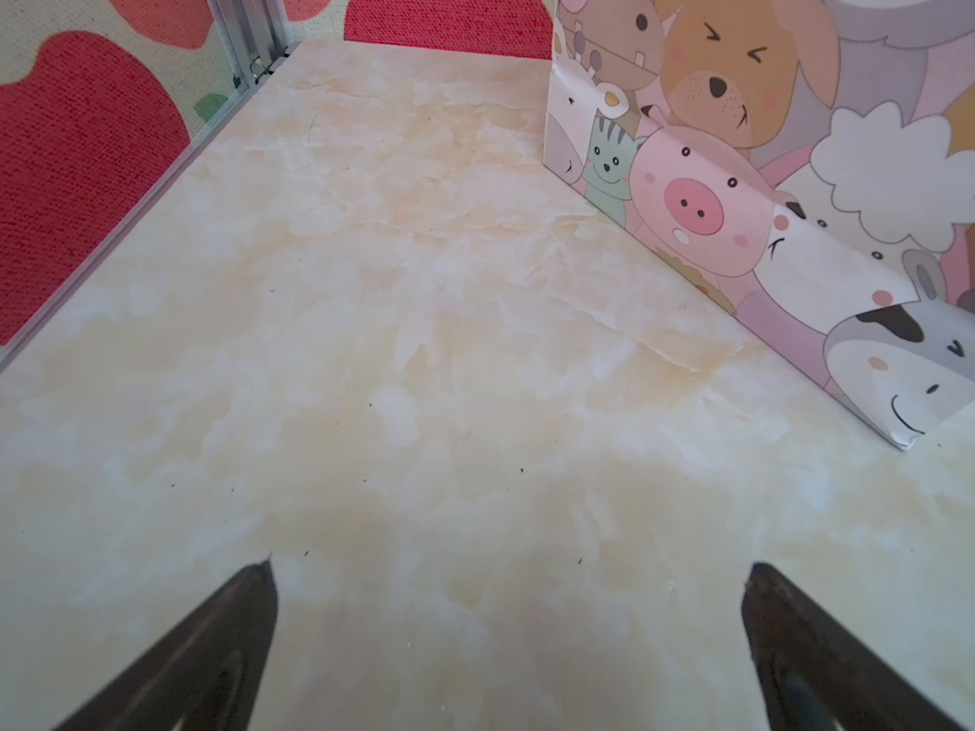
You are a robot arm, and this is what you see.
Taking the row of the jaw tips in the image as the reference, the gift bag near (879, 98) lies above it.
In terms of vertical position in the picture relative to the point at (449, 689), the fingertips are further up.
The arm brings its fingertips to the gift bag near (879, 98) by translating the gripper 4.2 in right, 3.0 in up and 3.3 in forward.
